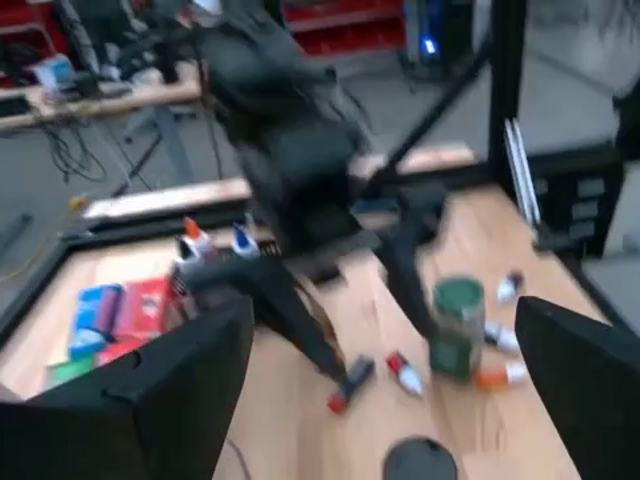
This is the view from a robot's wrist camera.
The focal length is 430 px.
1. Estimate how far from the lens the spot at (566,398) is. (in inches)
3.3 in
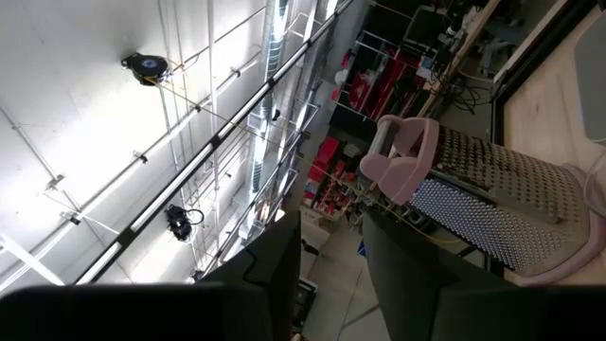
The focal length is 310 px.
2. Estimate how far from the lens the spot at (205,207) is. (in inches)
198.5 in
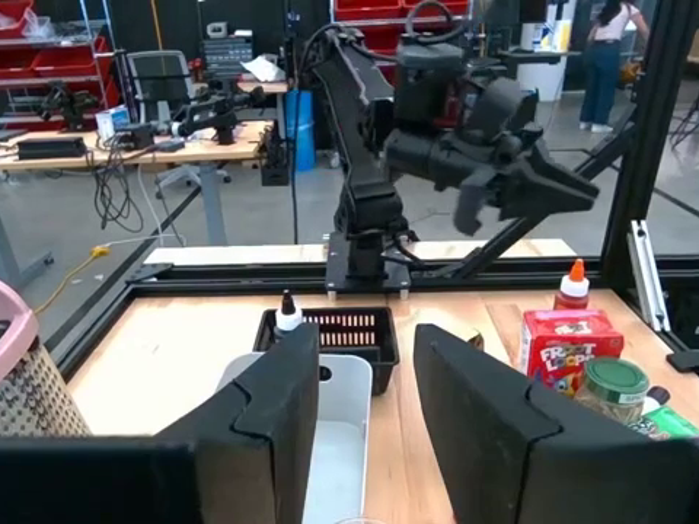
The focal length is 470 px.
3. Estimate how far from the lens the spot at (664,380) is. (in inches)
21.0 in
